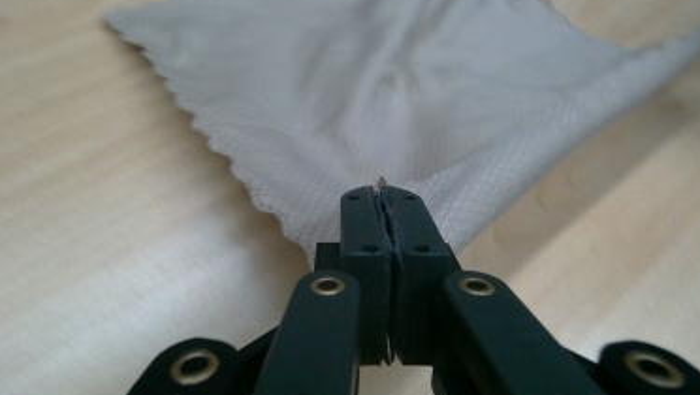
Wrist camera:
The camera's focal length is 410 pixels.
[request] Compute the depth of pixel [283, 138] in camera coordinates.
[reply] Estimated at 18 cm.
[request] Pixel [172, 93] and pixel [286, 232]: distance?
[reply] roughly 9 cm
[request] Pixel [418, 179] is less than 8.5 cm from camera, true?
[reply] No
